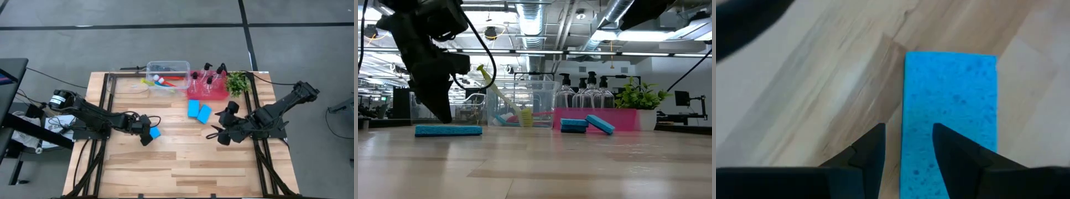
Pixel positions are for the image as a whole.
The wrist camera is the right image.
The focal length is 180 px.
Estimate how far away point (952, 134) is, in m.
0.09
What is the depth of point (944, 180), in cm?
8.8
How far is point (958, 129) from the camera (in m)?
0.12
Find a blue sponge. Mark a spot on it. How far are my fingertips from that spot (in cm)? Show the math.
Where the fingertips would meet: at (910, 132), depth ≈ 11.0 cm
Blue sponge: at (951, 110), depth ≈ 11.7 cm
Ahead = object depth − fingertip depth = 11.7 − 11.0 = 0.7 cm
Right of the fingertips ≈ 2.7 cm
Down from the fingertips ≈ -1.3 cm
Distance = √(ahead² + right² + down²) = √(0.7² + 2.7² + (-1.3)²) = 3.1 cm
